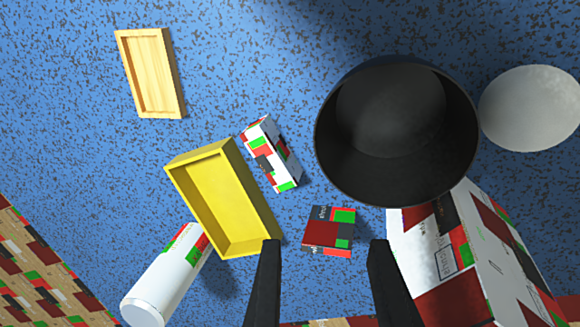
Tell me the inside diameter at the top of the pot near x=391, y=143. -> 5 in
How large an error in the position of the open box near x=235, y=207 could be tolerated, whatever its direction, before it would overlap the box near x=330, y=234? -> 2 in
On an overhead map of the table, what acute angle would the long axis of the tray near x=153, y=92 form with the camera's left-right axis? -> 86°
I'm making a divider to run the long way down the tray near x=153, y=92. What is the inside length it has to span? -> 3 in
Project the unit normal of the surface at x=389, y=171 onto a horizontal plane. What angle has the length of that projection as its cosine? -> 10°
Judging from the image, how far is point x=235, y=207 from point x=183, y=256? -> 3 in
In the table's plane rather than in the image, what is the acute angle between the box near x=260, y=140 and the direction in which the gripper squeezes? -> 60°
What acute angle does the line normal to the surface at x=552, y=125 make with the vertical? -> 8°
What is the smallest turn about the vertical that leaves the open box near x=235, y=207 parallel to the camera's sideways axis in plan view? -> 66°
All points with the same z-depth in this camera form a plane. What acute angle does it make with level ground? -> 32°
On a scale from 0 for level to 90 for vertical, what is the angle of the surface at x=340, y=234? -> 90°
